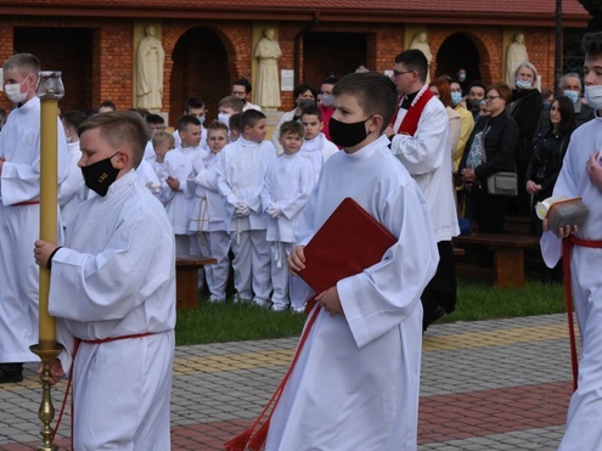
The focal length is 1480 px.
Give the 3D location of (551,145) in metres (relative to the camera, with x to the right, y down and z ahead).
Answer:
(2.46, -0.79, 14.51)

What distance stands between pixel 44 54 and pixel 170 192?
17625mm

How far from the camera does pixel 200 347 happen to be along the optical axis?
448 inches

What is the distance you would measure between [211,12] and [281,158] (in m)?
17.3

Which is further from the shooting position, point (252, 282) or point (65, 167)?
point (252, 282)

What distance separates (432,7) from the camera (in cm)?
3336

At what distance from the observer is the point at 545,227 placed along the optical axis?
7.25 meters

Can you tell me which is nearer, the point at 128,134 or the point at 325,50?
the point at 128,134

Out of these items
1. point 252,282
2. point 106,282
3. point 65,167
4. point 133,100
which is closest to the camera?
point 106,282

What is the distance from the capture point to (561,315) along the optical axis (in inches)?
516

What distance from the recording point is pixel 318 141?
14.3 meters

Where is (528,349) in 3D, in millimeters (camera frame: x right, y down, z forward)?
(1742, 950, 11352)

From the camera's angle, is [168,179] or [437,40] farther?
[437,40]

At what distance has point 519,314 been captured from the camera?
13037 mm

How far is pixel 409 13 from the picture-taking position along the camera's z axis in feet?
109

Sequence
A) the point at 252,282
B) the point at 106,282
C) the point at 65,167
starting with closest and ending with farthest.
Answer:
1. the point at 106,282
2. the point at 65,167
3. the point at 252,282

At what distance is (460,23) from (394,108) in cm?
2812

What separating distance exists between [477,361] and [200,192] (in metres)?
4.63

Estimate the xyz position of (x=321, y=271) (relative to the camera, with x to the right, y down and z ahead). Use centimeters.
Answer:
(9, 19, 623)

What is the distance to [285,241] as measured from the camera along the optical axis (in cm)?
1388

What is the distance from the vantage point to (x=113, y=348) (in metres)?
5.99

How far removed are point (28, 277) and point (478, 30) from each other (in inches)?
1028

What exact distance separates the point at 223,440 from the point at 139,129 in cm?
271
